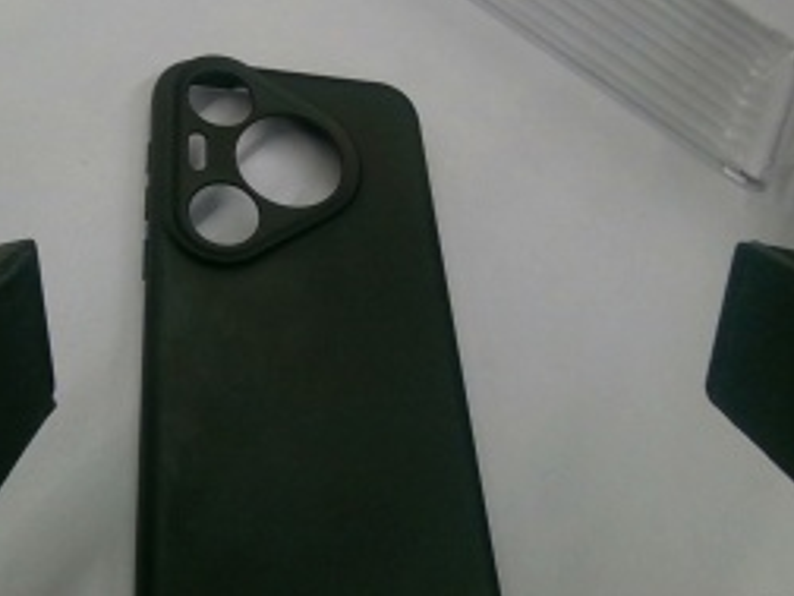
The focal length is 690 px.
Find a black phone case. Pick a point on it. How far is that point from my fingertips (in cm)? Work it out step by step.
Where the fingertips would meet: at (366, 267), depth ≈ 11.2 cm
Black phone case: at (313, 512), depth ≈ 14.6 cm
Forward = object depth − fingertip depth = 14.6 − 11.2 = 3.4 cm
Right of the fingertips ≈ -0.8 cm
Down from the fingertips ≈ 5.3 cm
Total distance = √(forward² + right² + down²) = √(3.4² + (-0.8)² + 5.3²) = 6.3 cm
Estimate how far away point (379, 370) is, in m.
0.164
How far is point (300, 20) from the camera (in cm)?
22.1
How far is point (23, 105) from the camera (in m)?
0.183
